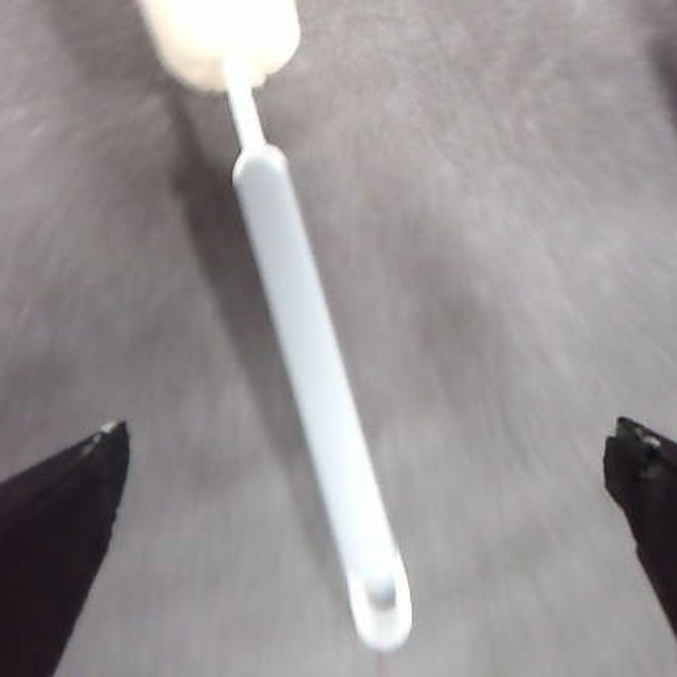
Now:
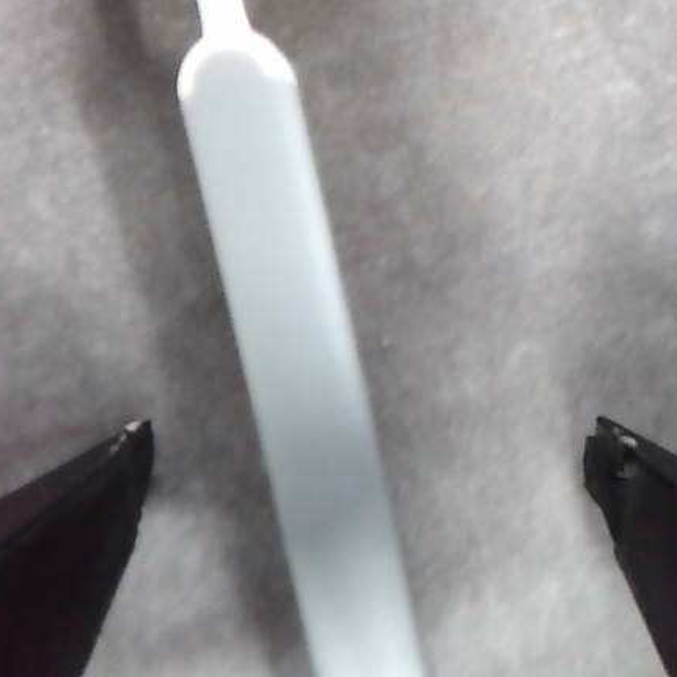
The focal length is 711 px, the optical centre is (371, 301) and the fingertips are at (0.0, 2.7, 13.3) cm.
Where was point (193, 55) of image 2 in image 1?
[239, 160]
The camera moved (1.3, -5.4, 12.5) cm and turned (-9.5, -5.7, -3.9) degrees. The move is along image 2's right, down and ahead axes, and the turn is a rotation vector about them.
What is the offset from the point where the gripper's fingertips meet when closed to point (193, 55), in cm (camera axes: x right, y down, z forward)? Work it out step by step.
Same point in image 1: (239, 160)
Lens distortion: small
Corrected for the turn = (239, 160) rotated by (9.5, 5.7, 3.9) degrees = (321, 28)
Parallax in x = 321 - 193 = 128 px
Pixels from centre = 321 - 371 = -50 px
Depth = (focal length * move right - pixels from centre * move ahead) / parallax = (711 * 1.3 - (-50) * 12.5) / 128 = (924.3 - (-625)) / 128 = 1549.3 / 128 = 12.1 cm
Right of the camera = (x - centre x) * depth / focal length = (193 - 371) * 12.1 / 711 = -3.0 cm
Down from the camera = (y - centre y) * depth / focal length = (55 - 301) * 12.1 / 711 = -4.2 cm
From the fingertips = (right, down, depth) - fingertips = (-3.0, -4.2, 12.1) - (0.0, 2.7, 13.3) = (-3.0, -6.9, -1.2) cm
Between the fingers? no
